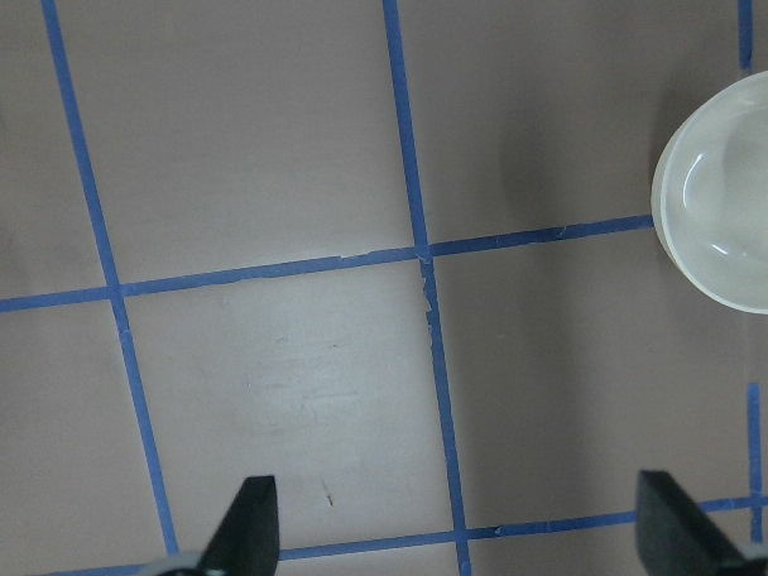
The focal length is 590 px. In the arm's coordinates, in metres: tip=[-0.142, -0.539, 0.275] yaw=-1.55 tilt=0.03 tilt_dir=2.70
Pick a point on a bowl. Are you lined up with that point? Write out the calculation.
Bowl: at (730, 177)
Spot straight below the gripper: (431, 298)
Offset right in the image ≈ 0.219 m
Offset up in the image ≈ 0.086 m
Image right, in the arm's axes = (cos(yaw), sin(yaw)) = (cos(-1.55), sin(-1.55)) = (0.021, -1.000)
Image up, in the arm's axes = (-sin(yaw), cos(yaw)) = (1.000, 0.021)
Move = offset right × image right + offset up × image up = 0.219 × (0.021, -1.000) + 0.086 × (1.000, 0.021) = (0.091, -0.217) m
Target = tip + move = (-0.142, -0.539) + (0.091, -0.217) = (-0.051, -0.756) m
Distance to move = √(0.091² + (-0.217)²) = 0.235 m
Lined up (within 0.02 m)? 0.235 ≥ 0.02, so no
